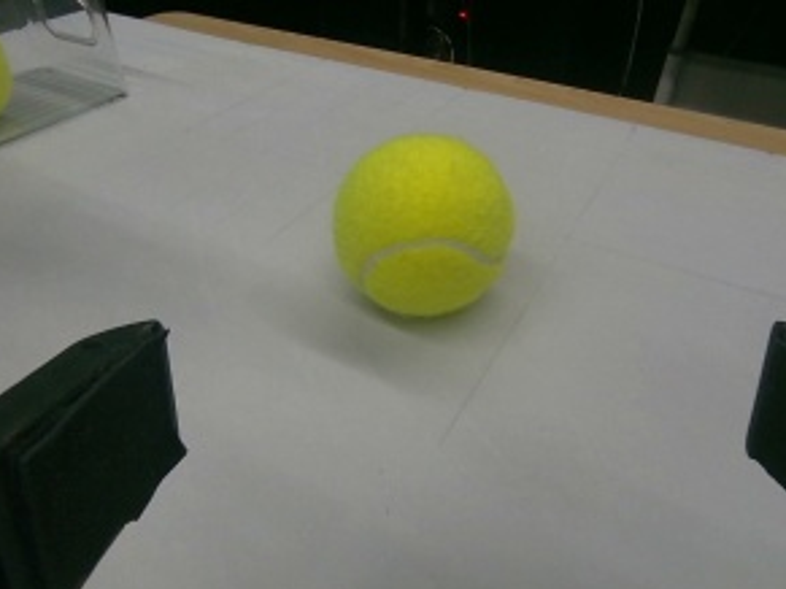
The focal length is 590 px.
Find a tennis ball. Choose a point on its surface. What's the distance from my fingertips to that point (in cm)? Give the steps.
Where the fingertips would meet: pixel (458, 369), depth ≈ 11.2 cm
Tennis ball: pixel (422, 206), depth ≈ 18.8 cm
Ahead = object depth − fingertip depth = 18.8 − 11.2 = 7.6 cm
Right of the fingertips ≈ -0.5 cm
Down from the fingertips ≈ -4.7 cm
Total distance = √(ahead² + right² + down²) = √(7.6² + (-0.5)² + (-4.7)²) = 8.9 cm
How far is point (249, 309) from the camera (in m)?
0.233
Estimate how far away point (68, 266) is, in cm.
25.1
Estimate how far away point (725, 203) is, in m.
0.302
